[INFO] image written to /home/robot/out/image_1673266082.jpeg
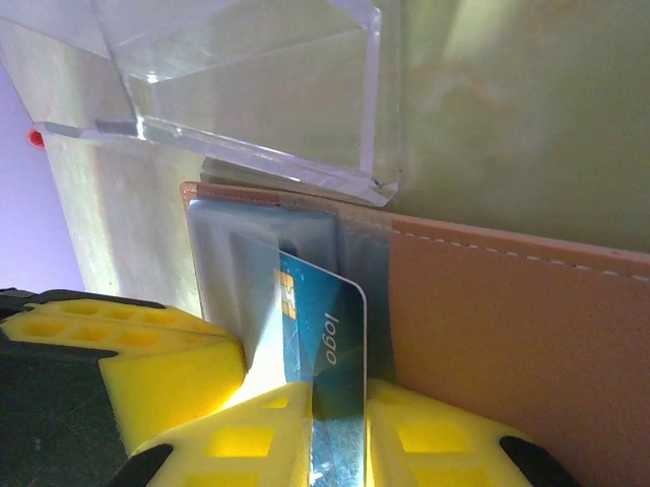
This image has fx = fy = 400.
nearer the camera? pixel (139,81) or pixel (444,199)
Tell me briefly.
Should be pixel (444,199).

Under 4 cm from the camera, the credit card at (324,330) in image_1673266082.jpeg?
Nope

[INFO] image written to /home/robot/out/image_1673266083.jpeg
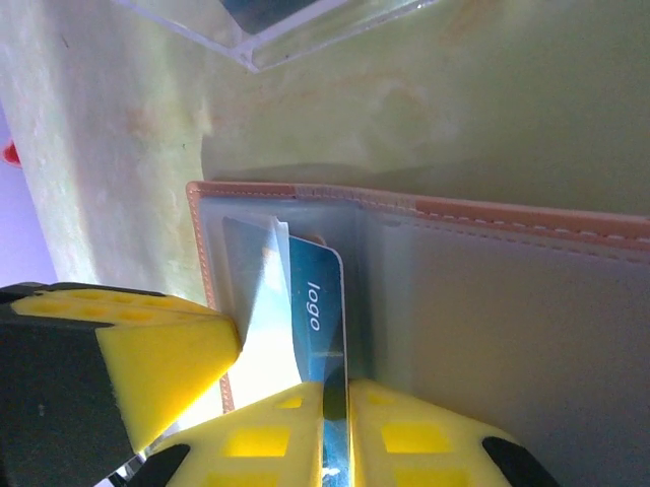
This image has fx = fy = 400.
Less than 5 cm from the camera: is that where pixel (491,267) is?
Nope

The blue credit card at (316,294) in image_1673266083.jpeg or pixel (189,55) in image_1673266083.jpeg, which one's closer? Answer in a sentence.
The blue credit card at (316,294) in image_1673266083.jpeg is nearer the lens.

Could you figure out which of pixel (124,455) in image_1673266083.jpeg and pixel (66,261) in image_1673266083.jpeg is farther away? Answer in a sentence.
Pixel (66,261) in image_1673266083.jpeg sits farther back.

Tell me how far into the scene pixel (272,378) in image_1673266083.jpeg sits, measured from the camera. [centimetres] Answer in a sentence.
The camera is 12.8 cm from pixel (272,378) in image_1673266083.jpeg.

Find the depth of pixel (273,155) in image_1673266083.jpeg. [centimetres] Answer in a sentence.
It's about 11.2 cm away.

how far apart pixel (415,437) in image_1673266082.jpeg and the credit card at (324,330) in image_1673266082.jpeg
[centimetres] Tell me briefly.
About 2.7 cm apart.

